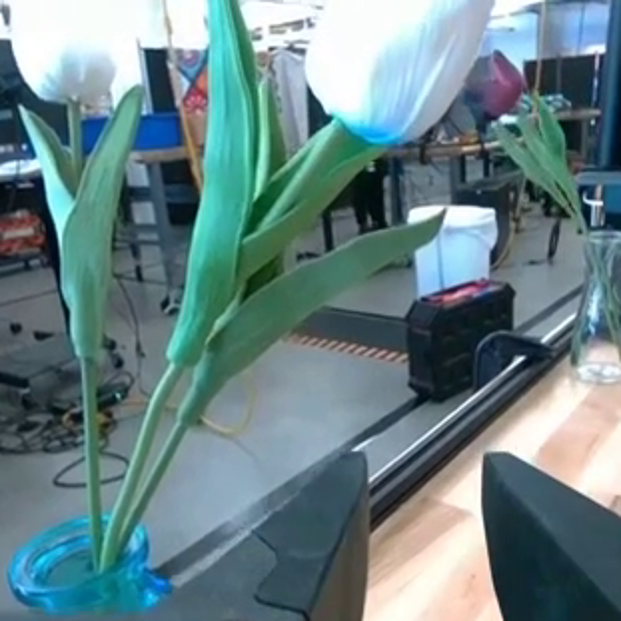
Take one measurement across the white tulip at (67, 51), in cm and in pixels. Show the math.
Real size ≈ 3.3 cm
Endpoints: (14, 51), (110, 51)
Apparent size = 110 − 14 = 96 px
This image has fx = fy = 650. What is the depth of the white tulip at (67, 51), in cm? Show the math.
Depth = focal length × real size ÷ apparent size = 650 × 3.3 ÷ 96 = 22.3 cm
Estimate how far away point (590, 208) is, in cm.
111.3
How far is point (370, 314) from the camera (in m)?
3.753
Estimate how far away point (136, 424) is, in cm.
259.9
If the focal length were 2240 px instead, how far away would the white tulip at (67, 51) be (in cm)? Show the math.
Depth = focal length × real size ÷ apparent size = 2240 × 3.3 ÷ 96 = 77.0 cm
